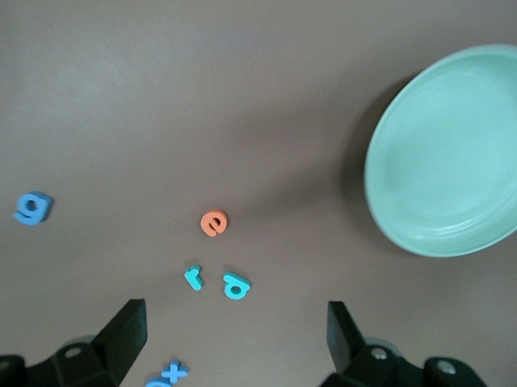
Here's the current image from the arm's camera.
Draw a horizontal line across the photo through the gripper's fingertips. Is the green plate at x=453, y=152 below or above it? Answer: Above.
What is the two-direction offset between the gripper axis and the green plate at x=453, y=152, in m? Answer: Right 0.205 meters, then up 0.084 meters.
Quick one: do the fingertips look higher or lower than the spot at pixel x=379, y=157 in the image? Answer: Lower.
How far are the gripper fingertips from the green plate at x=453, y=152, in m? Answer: ~0.271 meters.
